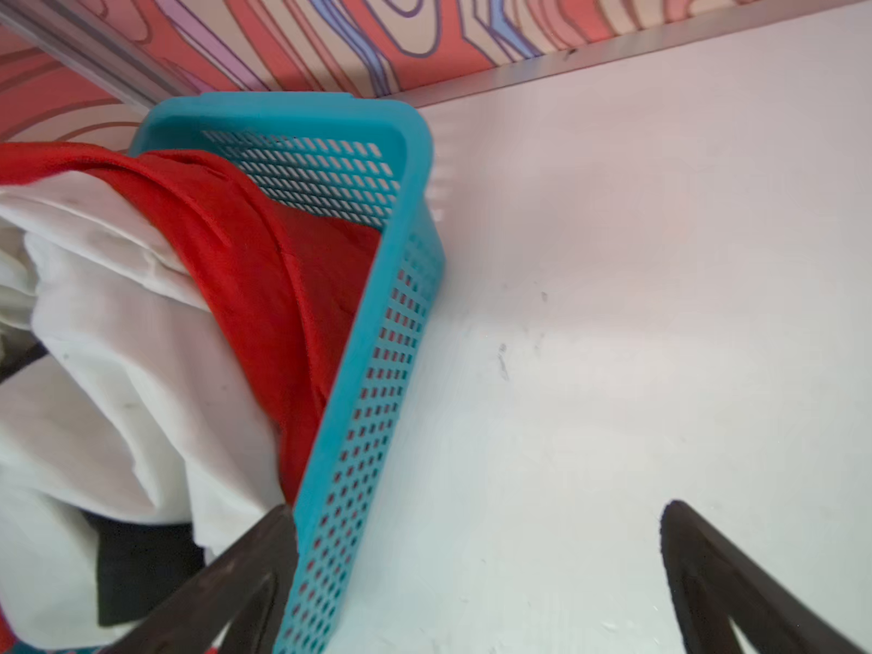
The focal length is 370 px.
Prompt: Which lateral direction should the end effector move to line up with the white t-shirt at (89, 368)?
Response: left

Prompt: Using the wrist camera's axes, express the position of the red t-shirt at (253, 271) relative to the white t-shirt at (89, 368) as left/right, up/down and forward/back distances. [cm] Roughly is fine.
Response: 5 right, 4 up, 3 forward

